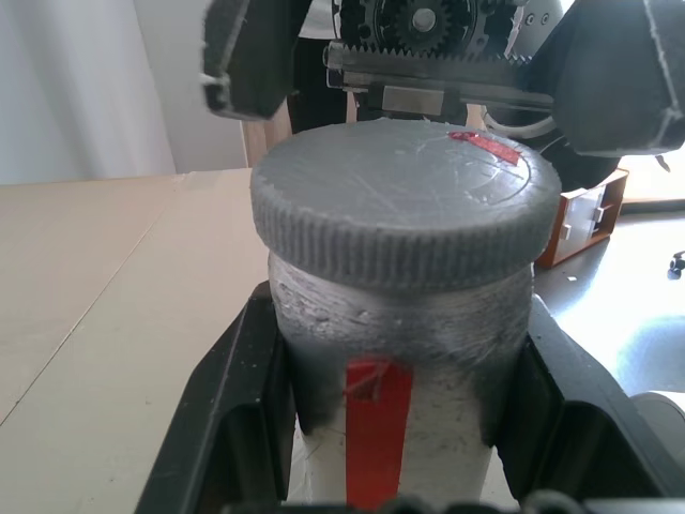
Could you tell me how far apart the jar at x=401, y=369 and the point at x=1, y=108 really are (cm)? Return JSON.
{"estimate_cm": 105.7}
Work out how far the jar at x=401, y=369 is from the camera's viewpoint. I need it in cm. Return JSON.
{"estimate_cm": 6.0}
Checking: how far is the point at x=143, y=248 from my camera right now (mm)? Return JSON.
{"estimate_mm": 475}
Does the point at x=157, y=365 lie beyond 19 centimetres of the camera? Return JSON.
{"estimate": true}
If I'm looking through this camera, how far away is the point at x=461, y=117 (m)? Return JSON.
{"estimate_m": 0.115}
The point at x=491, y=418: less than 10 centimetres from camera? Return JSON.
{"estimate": true}
